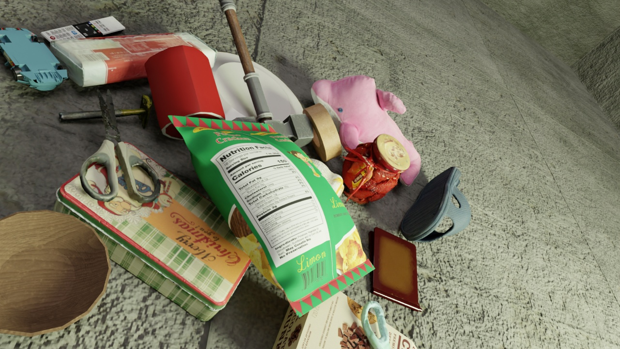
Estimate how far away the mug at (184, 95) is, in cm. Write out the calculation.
Endpoints: (156, 53), (181, 138)
Physical span ≈ 12.3 cm
Apparent span = √((181 − 156)² + (138 − 53)²) = 89 px
Focal length ≈ 440 px
Distance from the camera = focal length × physical span ÷ apparent span = 440 × 12.3 ÷ 89 = 60.8 cm
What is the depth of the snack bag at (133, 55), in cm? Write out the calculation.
Endpoints: (63, 63), (216, 52)
Physical span ≈ 22.0 cm
Apparent span = √((216 − 63)² + (63 − 52)²) = 153 px
Distance from the camera = focal length × physical span ÷ apparent span = 440 × 22.0 ÷ 153 = 63.3 cm
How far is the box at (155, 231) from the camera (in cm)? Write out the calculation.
Endpoints: (73, 176), (232, 295)
Physical span ≈ 22.0 cm
Apparent span = √((232 − 73)² + (295 − 176)²) = 199 px
Distance from the camera = focal length × physical span ÷ apparent span = 440 × 22.0 ÷ 199 = 48.6 cm
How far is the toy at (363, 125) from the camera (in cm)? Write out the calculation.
Endpoints: (313, 83), (420, 166)
Physical span ≈ 25.2 cm
Apparent span = √((420 − 313)² + (166 − 83)²) = 135 px
Distance from the camera = focal length × physical span ÷ apparent span = 440 × 25.2 ÷ 135 = 82.1 cm
